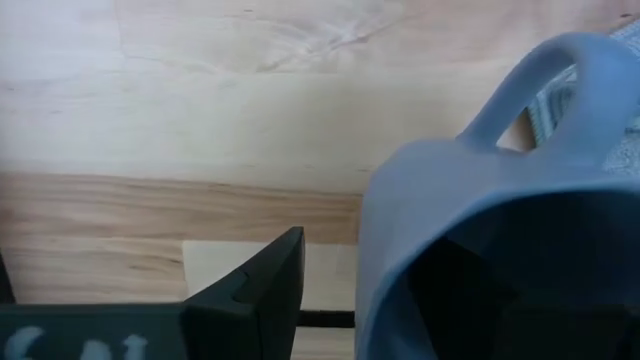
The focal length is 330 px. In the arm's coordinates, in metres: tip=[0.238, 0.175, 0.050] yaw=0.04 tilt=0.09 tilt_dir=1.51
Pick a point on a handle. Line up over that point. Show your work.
Handle: at (603, 105)
Going straight down, the gripper lands at: (342, 189)
Error right in the picture ≈ 0.052 m
Error up in the picture ≈ 0.045 m
Picture right, in the arm's axes = (cos(yaw), sin(yaw)) = (cos(0.04), sin(0.04)) = (0.999, 0.040)
Picture up, in the arm's axes = (-sin(yaw), cos(yaw)) = (-0.040, 0.999)
Move = error right · picture right + error up · picture up = 0.052 · (0.999, 0.040) + 0.045 · (-0.040, 0.999) = (0.050, 0.047) m
Goal = tip + move = (0.238, 0.175) + (0.050, 0.047) = (0.288, 0.222) m
Length of the move = √(0.050² + 0.047²) = 0.069 m
Lined up before moving (within 0.02 m)? 0.069 ≥ 0.02, so no
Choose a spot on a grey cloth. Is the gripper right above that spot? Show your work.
Grey cloth: at (547, 106)
Going straight down, the gripper lands at: (342, 189)
Error right in the picture ≈ 0.090 m
Error up in the picture ≈ 0.042 m
Picture right, in the arm's axes = (cos(yaw), sin(yaw)) = (cos(0.04), sin(0.04)) = (0.999, 0.040)
Picture up, in the arm's axes = (-sin(yaw), cos(yaw)) = (-0.040, 0.999)
Move = error right · picture right + error up · picture up = 0.090 · (0.999, 0.040) + 0.042 · (-0.040, 0.999) = (0.088, 0.046) m
Goal = tip + move = (0.238, 0.175) + (0.088, 0.046) = (0.326, 0.221) m
Length of the move = √(0.088² + 0.046²) = 0.099 m
Lined up (within 0.02 m)? 0.099 ≥ 0.02, so no
